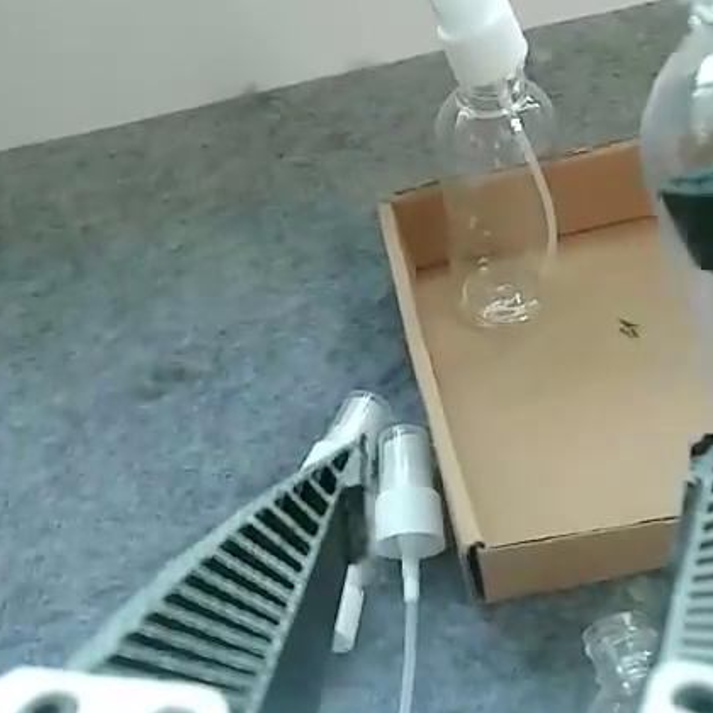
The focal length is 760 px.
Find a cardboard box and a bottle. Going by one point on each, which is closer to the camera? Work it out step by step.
Cardboard box: at (567, 418), depth ≈ 27.3 cm
Bottle: at (496, 123), depth ≈ 24.0 cm
Depths: 24.0 < 27.3
Answer: bottle
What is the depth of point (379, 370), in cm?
30.2
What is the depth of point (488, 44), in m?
0.22
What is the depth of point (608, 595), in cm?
23.4
